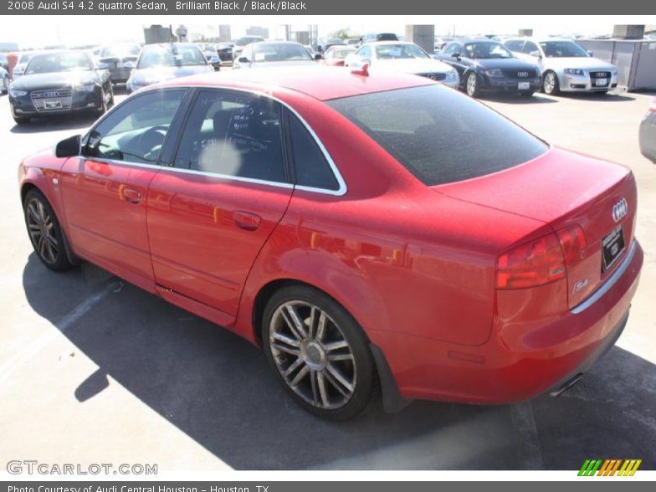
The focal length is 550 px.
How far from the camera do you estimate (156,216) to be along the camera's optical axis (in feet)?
11.0

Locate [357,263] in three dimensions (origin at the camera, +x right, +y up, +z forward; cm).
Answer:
(13, -8, 239)

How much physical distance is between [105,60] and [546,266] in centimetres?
2038

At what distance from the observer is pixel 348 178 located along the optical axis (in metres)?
2.54

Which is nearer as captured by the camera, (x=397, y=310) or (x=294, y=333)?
(x=397, y=310)

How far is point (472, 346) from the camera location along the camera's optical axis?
2.20 m

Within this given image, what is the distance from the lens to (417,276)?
7.35 ft

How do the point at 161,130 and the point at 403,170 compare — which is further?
the point at 161,130

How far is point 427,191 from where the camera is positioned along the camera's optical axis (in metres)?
2.40

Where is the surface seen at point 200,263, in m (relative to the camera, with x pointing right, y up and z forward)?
(-0.73, -0.10, 3.18)

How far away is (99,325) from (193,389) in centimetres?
113

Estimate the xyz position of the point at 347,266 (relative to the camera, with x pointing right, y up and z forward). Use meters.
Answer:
(0.09, -0.09, 2.43)

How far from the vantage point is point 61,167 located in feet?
13.8

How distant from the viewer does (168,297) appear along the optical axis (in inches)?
140

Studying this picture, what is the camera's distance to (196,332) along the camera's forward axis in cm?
379

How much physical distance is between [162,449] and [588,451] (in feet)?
6.66

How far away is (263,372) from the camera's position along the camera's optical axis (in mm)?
3323

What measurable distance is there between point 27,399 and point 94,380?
36 cm

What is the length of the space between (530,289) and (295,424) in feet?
4.69

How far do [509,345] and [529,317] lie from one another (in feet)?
0.42

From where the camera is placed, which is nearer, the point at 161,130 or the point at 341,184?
the point at 341,184

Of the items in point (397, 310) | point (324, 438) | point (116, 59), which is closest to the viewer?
point (397, 310)

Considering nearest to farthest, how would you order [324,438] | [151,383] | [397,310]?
[397,310] < [324,438] < [151,383]
